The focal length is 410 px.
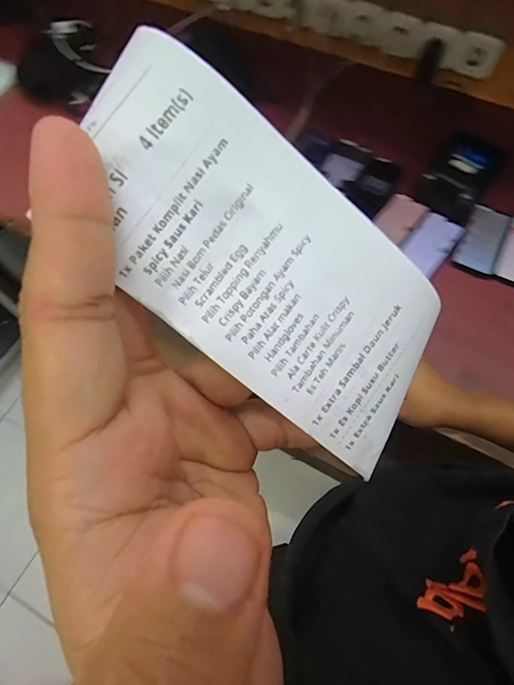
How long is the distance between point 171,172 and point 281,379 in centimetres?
5.8

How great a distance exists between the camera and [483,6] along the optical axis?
0.821m

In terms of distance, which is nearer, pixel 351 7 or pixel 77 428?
pixel 77 428

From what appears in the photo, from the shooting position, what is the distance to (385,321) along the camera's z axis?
115 mm

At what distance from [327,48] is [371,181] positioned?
0.397 meters

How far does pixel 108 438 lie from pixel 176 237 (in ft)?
0.164

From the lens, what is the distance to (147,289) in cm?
10.2

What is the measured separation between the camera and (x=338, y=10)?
90.6 cm

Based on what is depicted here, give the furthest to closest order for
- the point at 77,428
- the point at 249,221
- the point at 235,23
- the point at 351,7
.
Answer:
the point at 235,23
the point at 351,7
the point at 249,221
the point at 77,428

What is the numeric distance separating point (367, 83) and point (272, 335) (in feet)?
3.795

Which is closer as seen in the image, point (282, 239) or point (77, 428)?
point (77, 428)

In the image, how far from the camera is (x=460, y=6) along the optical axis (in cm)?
85.4

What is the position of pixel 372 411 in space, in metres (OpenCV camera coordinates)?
(0.034, 0.020, 0.120)

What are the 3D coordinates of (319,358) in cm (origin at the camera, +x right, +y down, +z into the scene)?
(1.7, 0.4, 11.1)

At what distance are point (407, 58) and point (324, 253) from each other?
3.538 ft

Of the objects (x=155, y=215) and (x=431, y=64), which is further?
(x=431, y=64)

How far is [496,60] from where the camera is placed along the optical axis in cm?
88.2

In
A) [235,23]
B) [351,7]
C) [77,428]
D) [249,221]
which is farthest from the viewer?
[235,23]

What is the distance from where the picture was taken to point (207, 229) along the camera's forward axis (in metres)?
0.103

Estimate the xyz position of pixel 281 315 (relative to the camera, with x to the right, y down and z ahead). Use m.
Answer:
(0.006, -0.007, 0.106)

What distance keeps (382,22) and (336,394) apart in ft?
3.537

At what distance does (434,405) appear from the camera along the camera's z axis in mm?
495

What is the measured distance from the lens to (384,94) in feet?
3.382
